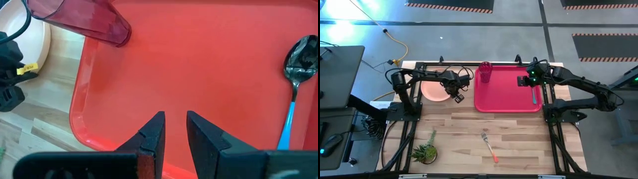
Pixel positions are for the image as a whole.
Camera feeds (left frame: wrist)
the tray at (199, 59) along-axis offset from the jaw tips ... 198mm
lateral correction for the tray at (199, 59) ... right
